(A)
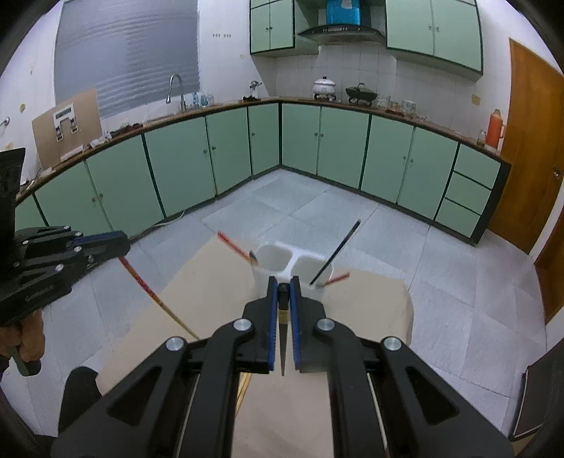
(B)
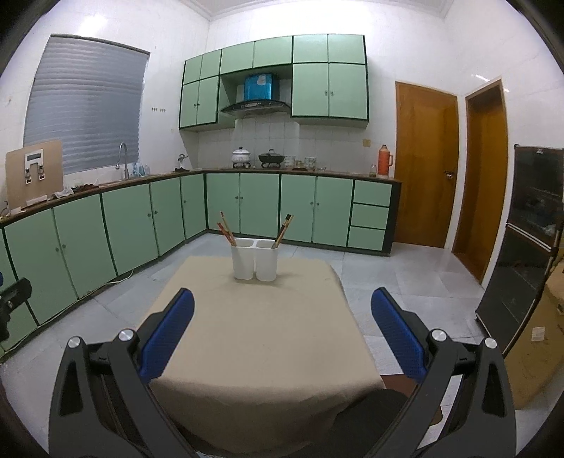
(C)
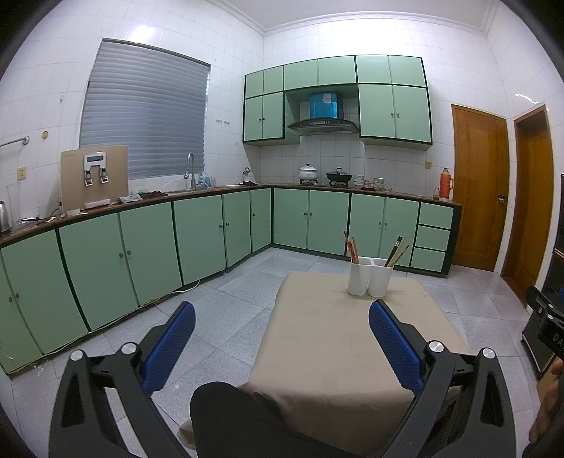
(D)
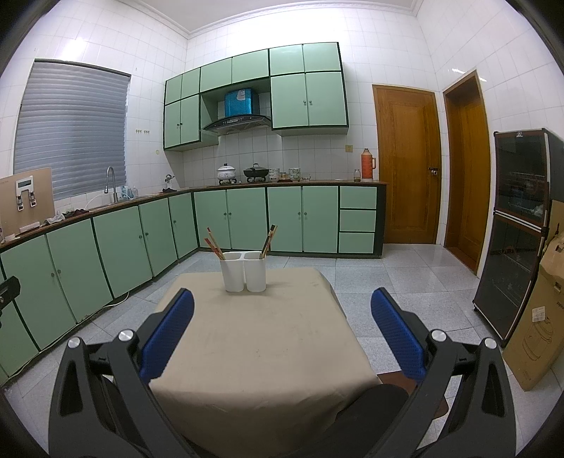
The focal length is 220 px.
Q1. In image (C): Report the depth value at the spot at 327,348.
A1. 0.48 m

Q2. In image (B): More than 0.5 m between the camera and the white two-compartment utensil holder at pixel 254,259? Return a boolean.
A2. True

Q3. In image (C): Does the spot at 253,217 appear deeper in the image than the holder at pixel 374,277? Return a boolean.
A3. True

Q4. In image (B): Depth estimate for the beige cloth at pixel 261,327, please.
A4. 0.49 m

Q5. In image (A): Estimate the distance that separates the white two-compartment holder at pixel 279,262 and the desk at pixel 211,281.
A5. 0.20 m

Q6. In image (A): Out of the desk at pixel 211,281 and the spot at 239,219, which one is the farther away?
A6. The spot at 239,219

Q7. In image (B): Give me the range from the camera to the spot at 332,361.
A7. 0.40 m

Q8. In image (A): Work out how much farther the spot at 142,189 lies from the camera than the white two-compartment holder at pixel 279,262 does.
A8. 0.84 m

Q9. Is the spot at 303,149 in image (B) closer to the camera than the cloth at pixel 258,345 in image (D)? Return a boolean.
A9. False

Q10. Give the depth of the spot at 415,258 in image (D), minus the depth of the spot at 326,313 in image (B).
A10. 1.48 m

